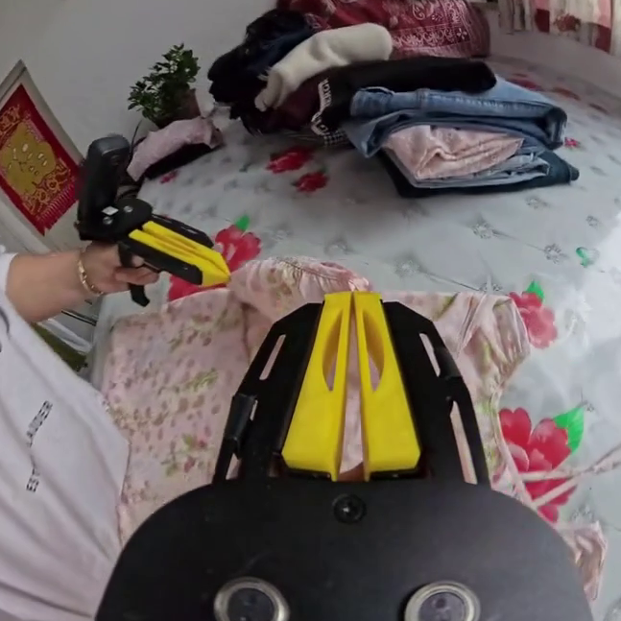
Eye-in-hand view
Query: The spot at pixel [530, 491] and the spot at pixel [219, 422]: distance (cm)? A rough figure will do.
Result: Measured in 3D, the distance from the spot at pixel [530, 491] to the spot at pixel [219, 422] is 34 cm.
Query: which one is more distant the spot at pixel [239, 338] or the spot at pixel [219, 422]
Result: Checking the spot at pixel [239, 338] against the spot at pixel [219, 422], the farther from the camera turns out to be the spot at pixel [239, 338].
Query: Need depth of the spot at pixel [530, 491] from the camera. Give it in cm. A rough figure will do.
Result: Relative to the camera, the spot at pixel [530, 491] sits at a depth of 16 cm.
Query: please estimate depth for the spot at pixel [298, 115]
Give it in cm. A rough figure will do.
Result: The estimated depth of the spot at pixel [298, 115] from the camera is 51 cm.
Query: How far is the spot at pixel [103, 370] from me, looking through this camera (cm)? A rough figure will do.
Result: The camera is separated from the spot at pixel [103, 370] by 40 cm.
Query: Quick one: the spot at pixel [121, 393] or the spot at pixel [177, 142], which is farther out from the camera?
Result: Comparing how far the spot at pixel [177, 142] and the spot at pixel [121, 393] are from the camera, the farther is the spot at pixel [177, 142].
